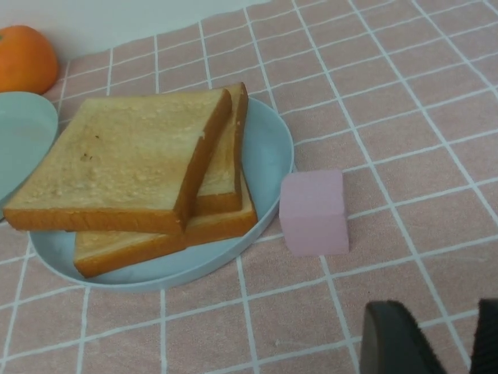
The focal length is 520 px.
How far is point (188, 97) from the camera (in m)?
0.356
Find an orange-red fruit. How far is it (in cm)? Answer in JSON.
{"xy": [15, 63], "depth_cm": 49.3}
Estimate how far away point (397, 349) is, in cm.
8.8
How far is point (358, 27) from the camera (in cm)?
45.8
